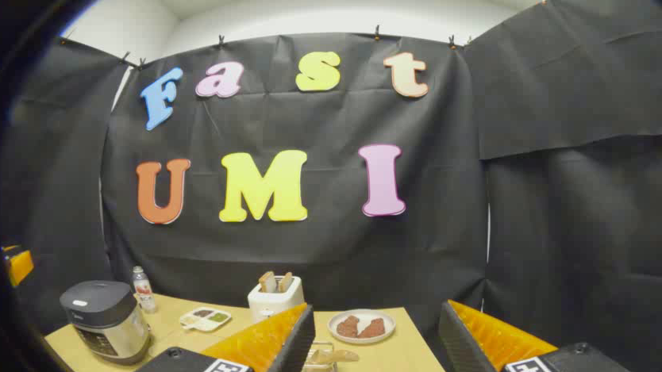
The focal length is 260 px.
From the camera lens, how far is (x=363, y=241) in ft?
3.11

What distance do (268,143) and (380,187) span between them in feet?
1.69

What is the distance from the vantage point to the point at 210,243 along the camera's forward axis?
3.138ft

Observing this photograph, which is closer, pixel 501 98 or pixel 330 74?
pixel 501 98

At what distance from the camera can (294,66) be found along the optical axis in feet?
3.72

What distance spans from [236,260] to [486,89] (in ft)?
4.57

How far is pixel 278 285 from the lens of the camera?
695 millimetres

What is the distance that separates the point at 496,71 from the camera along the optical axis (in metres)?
0.90

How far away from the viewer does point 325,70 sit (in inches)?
44.34

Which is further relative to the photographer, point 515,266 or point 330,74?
point 330,74

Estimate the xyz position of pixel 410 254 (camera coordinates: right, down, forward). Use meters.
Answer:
(0.309, 0.303, 0.932)

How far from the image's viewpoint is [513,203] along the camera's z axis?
78.0cm

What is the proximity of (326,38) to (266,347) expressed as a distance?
1.46m

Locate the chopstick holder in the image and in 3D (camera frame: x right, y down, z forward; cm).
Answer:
[321,371], at (-3.7, 40.2, 37.2)

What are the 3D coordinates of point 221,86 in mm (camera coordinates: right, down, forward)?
(-557, -557, 1095)

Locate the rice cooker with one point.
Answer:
(106,320)

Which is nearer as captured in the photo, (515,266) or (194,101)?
(515,266)

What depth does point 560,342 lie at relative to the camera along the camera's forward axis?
42.5 centimetres

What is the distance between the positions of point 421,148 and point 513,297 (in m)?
0.79
